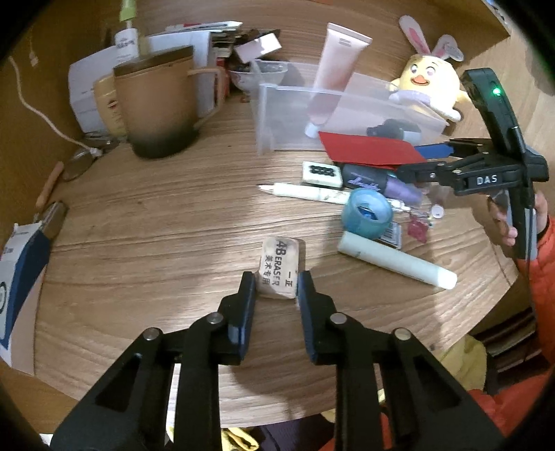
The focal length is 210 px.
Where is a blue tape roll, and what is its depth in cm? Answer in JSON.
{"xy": [365, 218], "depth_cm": 13.9}
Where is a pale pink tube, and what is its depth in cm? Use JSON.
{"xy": [343, 46], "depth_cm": 11.6}
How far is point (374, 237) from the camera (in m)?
0.148
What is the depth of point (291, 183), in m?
0.192
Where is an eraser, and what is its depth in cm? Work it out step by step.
Position in the image: (278, 271)
Endpoints: (259, 265), (298, 269)
Size in pixels = √((298 − 259)² + (269 − 265)²) = 39 px
Actual size ≈ 2.4 cm
Depth = focal length × actual size / size in pixels = 210 × 2.4 / 39 = 12.9 cm
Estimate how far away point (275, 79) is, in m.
0.279
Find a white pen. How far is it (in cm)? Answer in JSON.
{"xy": [288, 190], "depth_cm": 17.4}
